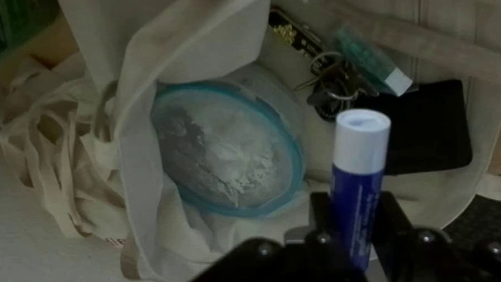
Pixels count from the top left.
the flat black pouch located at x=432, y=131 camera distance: 36.7 centimeters
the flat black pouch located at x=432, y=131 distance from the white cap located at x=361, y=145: 25.5 centimeters
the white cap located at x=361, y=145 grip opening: 1.8 centimeters
